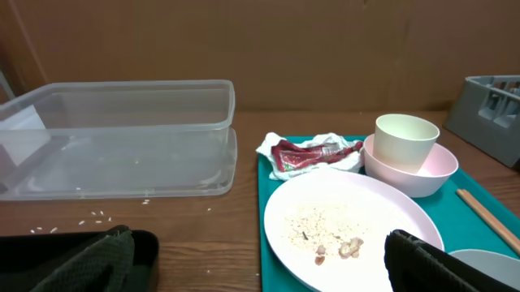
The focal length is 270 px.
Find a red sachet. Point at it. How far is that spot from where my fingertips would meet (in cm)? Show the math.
Where the fingertips would meet: pixel (258, 240), depth: about 9.5 cm
Red sachet: pixel (295, 157), depth: about 38.5 cm
Forward = object depth - fingertip depth = 38.5 - 9.5 = 29.0 cm
Right of the fingertips: about 5.0 cm
Down from the fingertips: about -1.8 cm
Distance = sqrt(forward^2 + right^2 + down^2) = sqrt(29.0^2 + 5.0^2 + (-1.8)^2) = 29.5 cm
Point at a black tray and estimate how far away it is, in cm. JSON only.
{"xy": [28, 251], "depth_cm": 25.5}
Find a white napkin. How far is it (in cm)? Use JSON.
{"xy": [351, 163], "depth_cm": 37.8}
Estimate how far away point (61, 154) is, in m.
0.340
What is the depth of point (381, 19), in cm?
52.1
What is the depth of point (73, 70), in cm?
56.0
